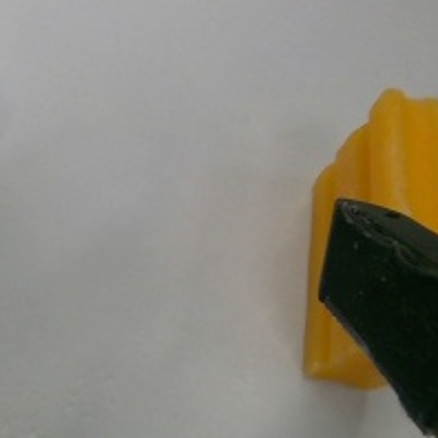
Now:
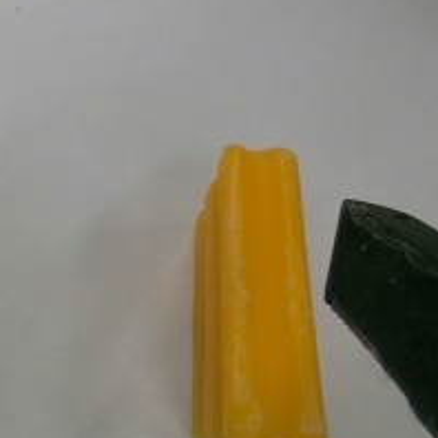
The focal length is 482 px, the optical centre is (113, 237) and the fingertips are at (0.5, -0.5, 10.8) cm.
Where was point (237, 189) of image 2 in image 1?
[396, 127]
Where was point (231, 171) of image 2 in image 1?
[388, 114]
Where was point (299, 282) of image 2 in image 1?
out of view
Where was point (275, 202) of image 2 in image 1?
[432, 144]
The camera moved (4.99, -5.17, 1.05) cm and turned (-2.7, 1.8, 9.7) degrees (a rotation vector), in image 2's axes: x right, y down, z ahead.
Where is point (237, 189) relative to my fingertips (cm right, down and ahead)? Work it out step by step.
Match in image 1: (396, 127)
Lens distortion: small
Corrected for the turn = (396, 127) rotated by (2.7, -1.8, -9.7) degrees = (356, 60)
Shift in y = 60 - 189 = -129 px
Pixels from centre = 60 - 237 = -177 px
Depth = (focal length * move down - pixels from centre * move ahead) / shift = (482 * (-5.17) - (-177) * 1.05) / (-129) = (-2491.94 - (-185.85)) / (-129) = -2306.09 / (-129) = 17.9 cm
Right of the camera = (x - centre x) * depth / focal length = (237 - 113) * 17.9 / 482 = 4.6 cm
Down from the camera = (y - centre y) * depth / focal length = (189 - 237) * 17.9 / 482 = -1.8 cm
Offset = (right, down, depth) - fingertips = (4.6, -1.8, 17.9) - (0.5, -0.5, 10.8) = (4.1, -1.3, 7.1) cm
Between the fingers? no
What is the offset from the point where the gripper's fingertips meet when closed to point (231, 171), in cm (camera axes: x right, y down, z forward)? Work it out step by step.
Match in image 1: (388, 114)
Lens distortion: small
Corrected for the turn = (388, 114) rotated by (2.7, -1.8, -9.7) degrees = (346, 48)
Shift in y = 48 - 171 = -123 px
Pixels from centre = 48 - 237 = -189 px
Depth = (focal length * move down - pixels from centre * move ahead) / shift = (482 * (-5.17) - (-189) * 1.05) / (-123) = (-2491.94 - (-198.45)) / (-123) = -2293.49 / (-123) = 18.6 cm
Right of the camera = (x - centre x) * depth / focal length = (231 - 113) * 18.6 / 482 = 4.6 cm
Down from the camera = (y - centre y) * depth / focal length = (171 - 237) * 18.6 / 482 = -2.5 cm
Offset = (right, down, depth) - fingertips = (4.6, -2.5, 18.6) - (0.5, -0.5, 10.8) = (4.1, -2.0, 7.8) cm
Between the fingers? no
